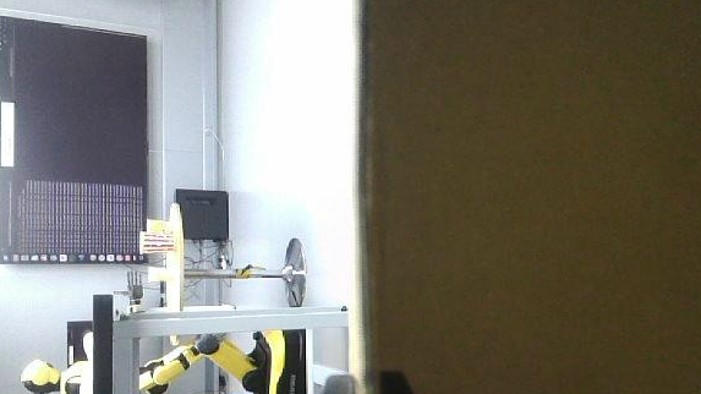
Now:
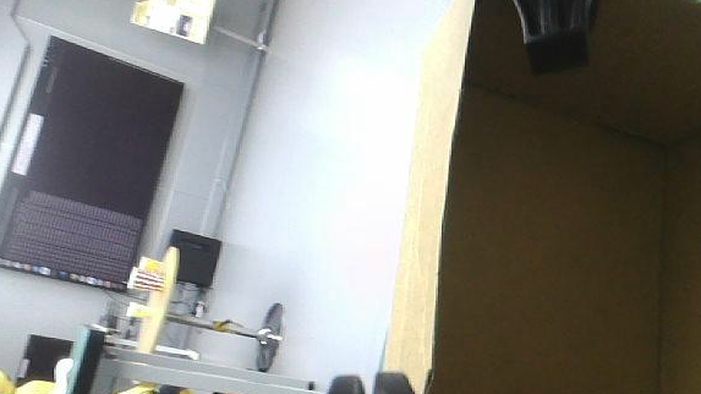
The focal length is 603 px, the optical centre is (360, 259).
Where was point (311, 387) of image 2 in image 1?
[344, 309]
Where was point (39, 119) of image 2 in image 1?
[11, 106]
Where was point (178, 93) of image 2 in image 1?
[142, 48]
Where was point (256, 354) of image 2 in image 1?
[286, 293]
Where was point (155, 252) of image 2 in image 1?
[164, 216]
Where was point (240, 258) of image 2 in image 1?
[249, 205]
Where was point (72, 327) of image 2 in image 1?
hidden
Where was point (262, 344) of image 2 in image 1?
[289, 282]
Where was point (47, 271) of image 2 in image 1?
[64, 257]
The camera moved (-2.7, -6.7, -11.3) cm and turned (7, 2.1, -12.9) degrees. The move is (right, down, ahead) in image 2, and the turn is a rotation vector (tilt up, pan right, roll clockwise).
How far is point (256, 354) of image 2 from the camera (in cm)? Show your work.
In image 1: (286, 293)
Lens distortion: small
With the camera's turn undone = (286, 293) rotated by (-7, -2.1, 12.9) degrees = (248, 347)
Shift in x = 248 - 256 = -8 px, too small to triangulate
Depth ≈ 362.3 cm
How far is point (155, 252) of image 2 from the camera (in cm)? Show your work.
In image 1: (164, 216)
Lens distortion: small
With the camera's turn undone = (164, 216) rotated by (-7, -2.1, 12.9) degrees = (147, 244)
Shift in x = 147 - 155 = -8 px, too small to triangulate
Depth ≈ 509.2 cm
